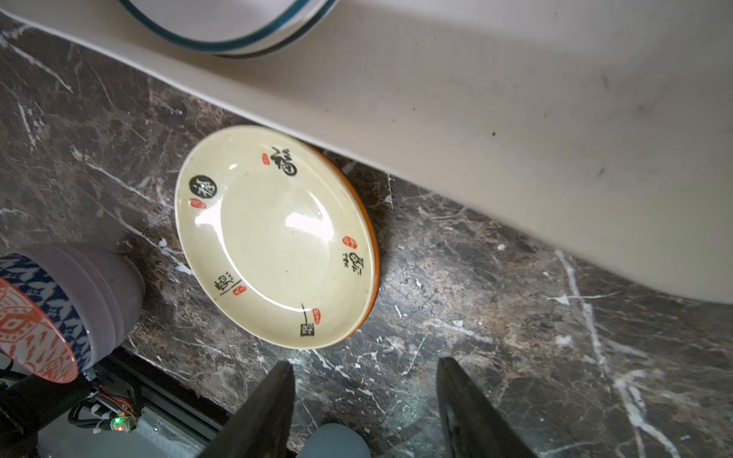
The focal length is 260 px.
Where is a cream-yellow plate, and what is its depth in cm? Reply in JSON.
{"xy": [276, 233], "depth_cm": 19.4}
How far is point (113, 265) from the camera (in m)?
0.244
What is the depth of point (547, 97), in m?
0.126
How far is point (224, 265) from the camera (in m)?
0.210
